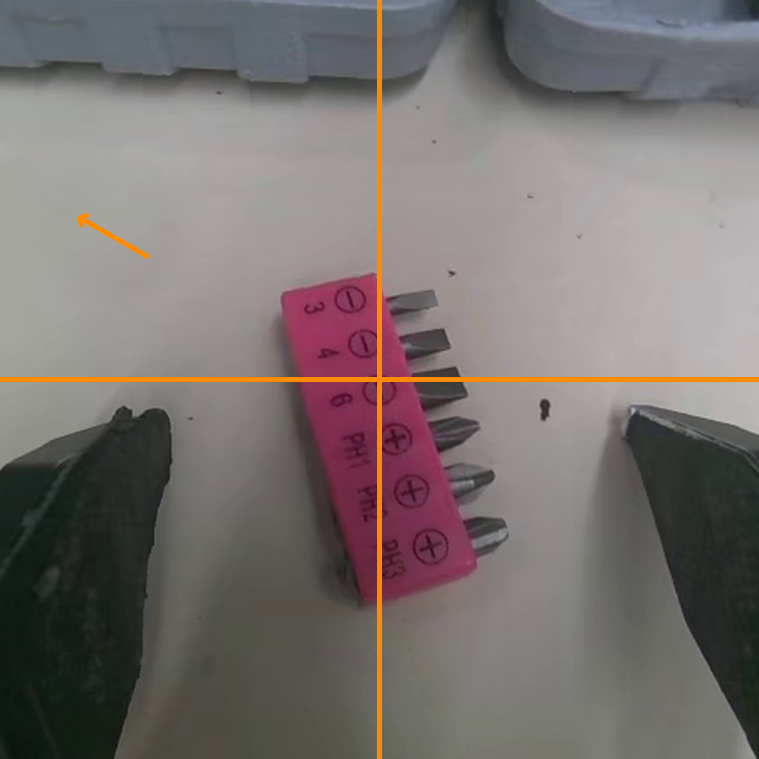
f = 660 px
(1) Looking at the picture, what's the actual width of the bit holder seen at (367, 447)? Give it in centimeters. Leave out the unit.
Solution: 1.5
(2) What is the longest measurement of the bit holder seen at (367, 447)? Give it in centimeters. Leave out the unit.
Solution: 4.6
